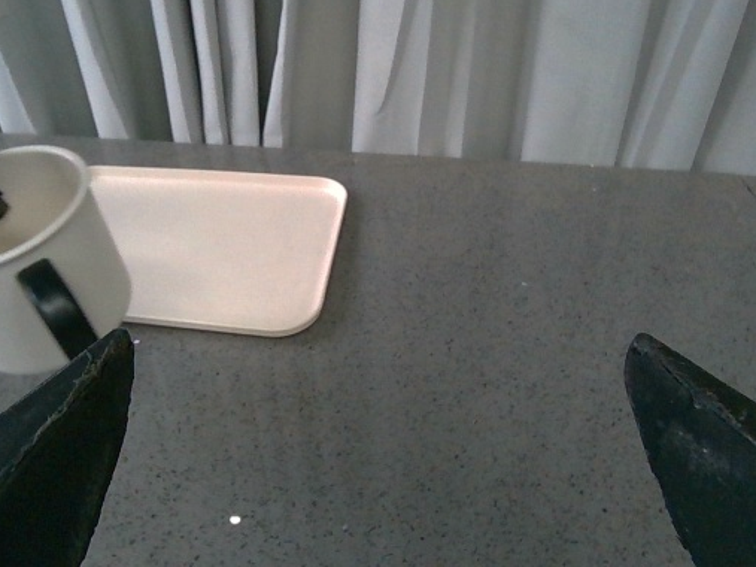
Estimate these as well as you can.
(1) What is the distance that the fingertips are from the mug located at (30, 284)? Report lengths in millimeters. Digits only.
Solution: 237
